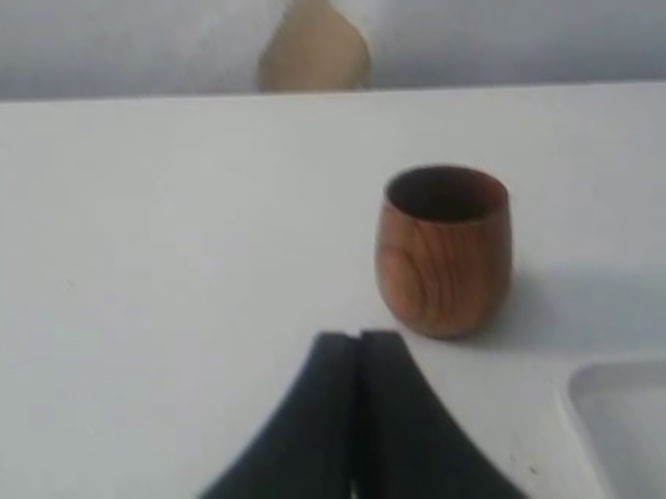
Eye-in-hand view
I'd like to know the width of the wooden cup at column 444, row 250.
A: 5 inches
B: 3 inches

B

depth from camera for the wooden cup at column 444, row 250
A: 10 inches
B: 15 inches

B

